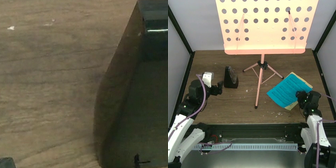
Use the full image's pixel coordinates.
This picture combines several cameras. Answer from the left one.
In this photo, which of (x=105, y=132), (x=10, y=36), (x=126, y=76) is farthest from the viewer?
(x=10, y=36)

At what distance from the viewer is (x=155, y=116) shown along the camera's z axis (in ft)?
0.910

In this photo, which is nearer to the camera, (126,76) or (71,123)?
(126,76)

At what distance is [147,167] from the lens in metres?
0.351

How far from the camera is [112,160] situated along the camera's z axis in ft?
1.109

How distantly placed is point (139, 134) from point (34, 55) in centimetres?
22.8

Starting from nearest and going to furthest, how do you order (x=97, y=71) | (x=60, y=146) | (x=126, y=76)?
(x=126, y=76) < (x=60, y=146) < (x=97, y=71)

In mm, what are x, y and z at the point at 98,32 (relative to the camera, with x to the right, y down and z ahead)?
(23, -81, 489)

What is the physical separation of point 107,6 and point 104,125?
265 millimetres

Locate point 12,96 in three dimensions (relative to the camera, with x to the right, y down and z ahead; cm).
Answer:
(-9.0, 1.5, 43.2)

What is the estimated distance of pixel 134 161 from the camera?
338 mm

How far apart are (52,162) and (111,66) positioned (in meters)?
0.140

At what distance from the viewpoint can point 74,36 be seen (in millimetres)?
487

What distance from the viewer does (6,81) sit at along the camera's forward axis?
0.447 meters

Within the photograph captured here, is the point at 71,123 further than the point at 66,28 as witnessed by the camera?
No

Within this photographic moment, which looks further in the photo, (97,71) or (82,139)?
(97,71)

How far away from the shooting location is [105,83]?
325 millimetres

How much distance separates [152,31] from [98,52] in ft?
0.827

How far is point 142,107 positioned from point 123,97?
0.78 inches

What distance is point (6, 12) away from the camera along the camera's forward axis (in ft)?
1.732

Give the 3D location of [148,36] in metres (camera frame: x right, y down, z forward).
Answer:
(0.045, -0.033, 0.216)

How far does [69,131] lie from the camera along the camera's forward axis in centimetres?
39.3

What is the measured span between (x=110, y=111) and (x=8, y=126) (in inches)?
6.27
